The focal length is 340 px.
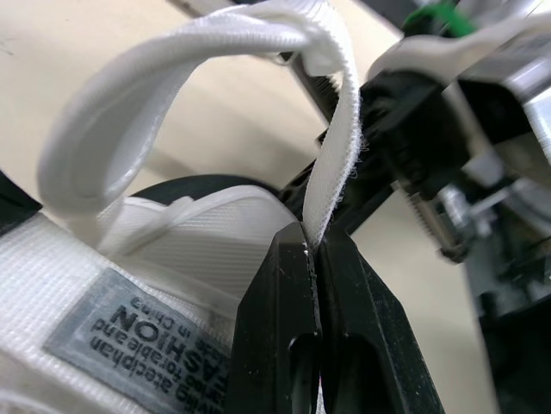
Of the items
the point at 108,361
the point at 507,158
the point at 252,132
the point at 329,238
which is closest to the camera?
the point at 108,361

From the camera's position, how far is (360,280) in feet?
0.218

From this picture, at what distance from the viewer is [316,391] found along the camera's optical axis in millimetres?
61

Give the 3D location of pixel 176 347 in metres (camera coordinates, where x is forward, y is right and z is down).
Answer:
(0.068, -0.020, 0.028)

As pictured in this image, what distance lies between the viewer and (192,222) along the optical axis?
0.108 metres

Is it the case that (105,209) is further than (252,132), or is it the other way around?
(252,132)

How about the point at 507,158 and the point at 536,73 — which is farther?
the point at 507,158

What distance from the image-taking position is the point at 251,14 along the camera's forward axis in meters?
0.065

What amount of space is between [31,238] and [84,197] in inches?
0.96

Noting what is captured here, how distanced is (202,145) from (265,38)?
0.457ft

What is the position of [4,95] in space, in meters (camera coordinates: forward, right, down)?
(0.149, -0.121, -0.050)

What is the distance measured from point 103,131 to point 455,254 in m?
0.149

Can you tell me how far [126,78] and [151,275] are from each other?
5.4 cm

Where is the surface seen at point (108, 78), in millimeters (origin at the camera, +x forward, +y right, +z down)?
(61, -30, -23)

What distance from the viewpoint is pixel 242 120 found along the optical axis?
0.226m

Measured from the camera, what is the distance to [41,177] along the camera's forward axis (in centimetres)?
7.3

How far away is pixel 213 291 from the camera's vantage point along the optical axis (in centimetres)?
9.5

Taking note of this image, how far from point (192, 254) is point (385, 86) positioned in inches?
3.94

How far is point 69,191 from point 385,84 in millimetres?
120

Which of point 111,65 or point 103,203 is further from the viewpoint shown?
point 103,203

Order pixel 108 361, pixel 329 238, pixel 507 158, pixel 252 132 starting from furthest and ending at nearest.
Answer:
pixel 252 132, pixel 507 158, pixel 329 238, pixel 108 361

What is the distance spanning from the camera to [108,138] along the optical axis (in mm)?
72

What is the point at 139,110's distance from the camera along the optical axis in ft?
0.228
